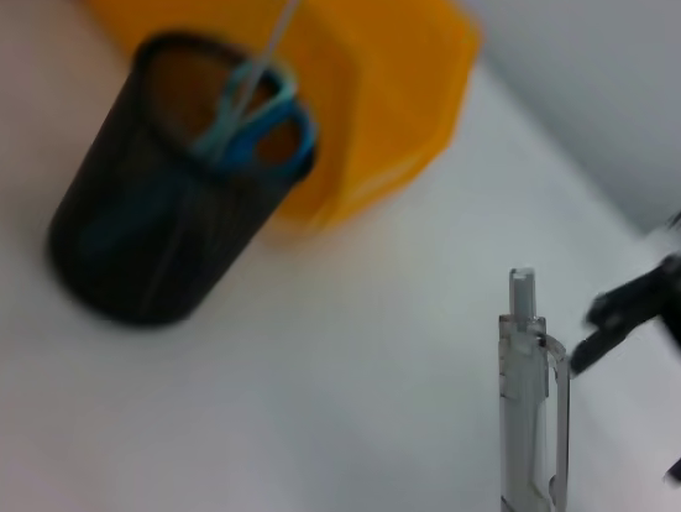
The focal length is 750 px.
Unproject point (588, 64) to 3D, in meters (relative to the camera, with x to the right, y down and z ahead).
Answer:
(0.254, -0.195, 0.778)

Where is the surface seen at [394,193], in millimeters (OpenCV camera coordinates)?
(38, -44, 527)

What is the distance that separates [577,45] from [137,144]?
610 millimetres

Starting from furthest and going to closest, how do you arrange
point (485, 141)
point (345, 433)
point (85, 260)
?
point (485, 141) > point (345, 433) > point (85, 260)

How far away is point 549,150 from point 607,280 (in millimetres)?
150

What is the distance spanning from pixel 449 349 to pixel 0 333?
0.848 feet

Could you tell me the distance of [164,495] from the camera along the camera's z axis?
0.988 ft

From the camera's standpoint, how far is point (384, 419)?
0.396 metres

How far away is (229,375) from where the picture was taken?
1.162 ft

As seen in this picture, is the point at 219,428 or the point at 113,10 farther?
the point at 113,10

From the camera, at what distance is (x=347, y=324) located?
1.385 feet

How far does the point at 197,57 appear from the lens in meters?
0.321

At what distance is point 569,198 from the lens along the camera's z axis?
2.251 ft

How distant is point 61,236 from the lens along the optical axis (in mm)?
334

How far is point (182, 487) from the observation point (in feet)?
1.007

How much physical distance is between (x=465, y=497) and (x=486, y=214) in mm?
251

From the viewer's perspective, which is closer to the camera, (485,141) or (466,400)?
(466,400)

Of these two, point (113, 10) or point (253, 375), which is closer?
point (253, 375)

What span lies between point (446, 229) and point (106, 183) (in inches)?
11.44

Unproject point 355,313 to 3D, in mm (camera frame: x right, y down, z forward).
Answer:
(9, 33, 431)

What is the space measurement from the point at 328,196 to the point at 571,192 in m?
0.370

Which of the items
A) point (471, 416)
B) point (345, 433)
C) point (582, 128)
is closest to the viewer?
point (345, 433)

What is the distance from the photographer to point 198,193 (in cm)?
28.8
